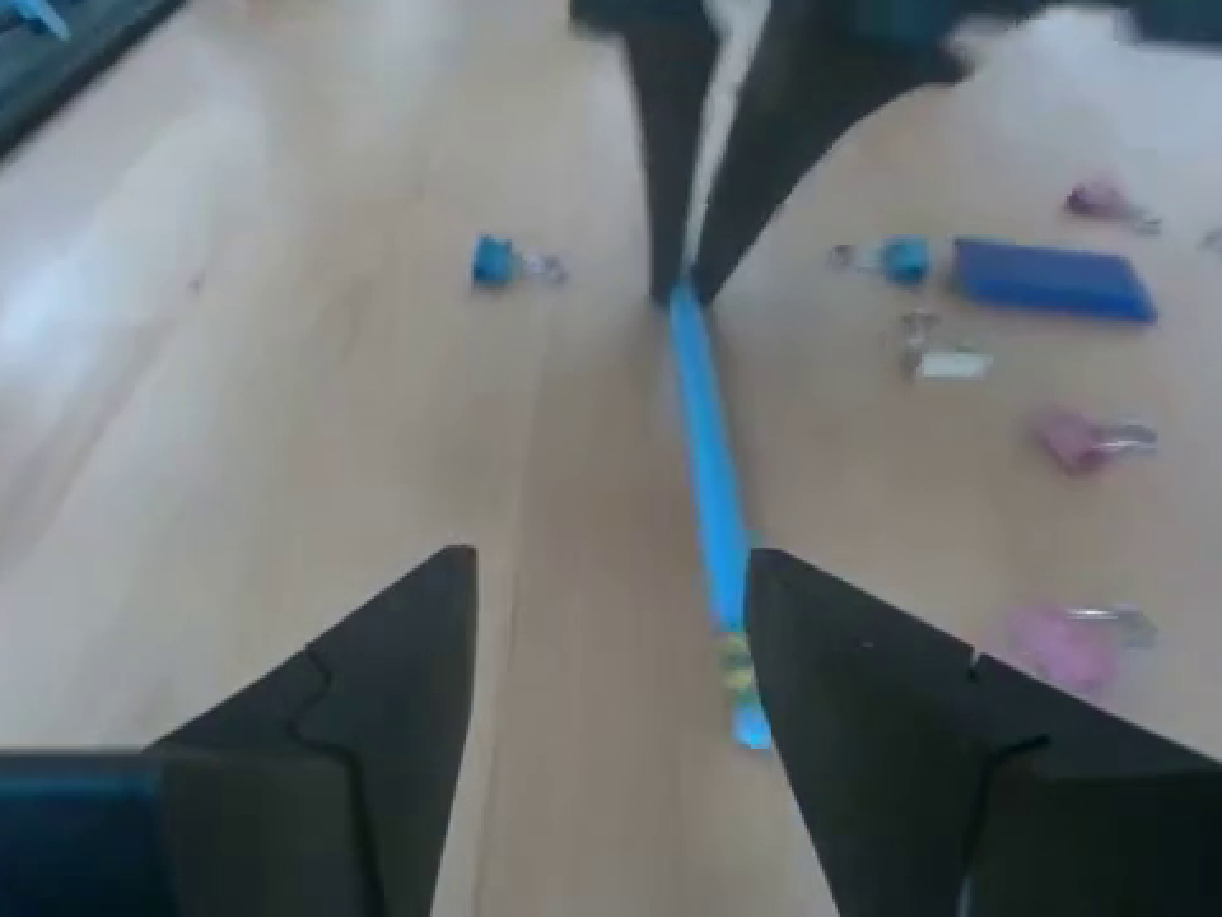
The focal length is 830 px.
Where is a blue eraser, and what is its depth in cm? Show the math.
Pixel: (1037, 278)
Edge pixels: (955, 267), (1144, 291)
Size in pixels = √((1144 - 955)² + (291 - 267)²) = 191 px
Physical size ≈ 4.8 cm
Depth = focal length · physical size / size in pixels = 830 · 4.8 / 191 = 20.9 cm
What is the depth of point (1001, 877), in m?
0.06
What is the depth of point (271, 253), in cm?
23.6
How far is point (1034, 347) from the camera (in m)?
0.20
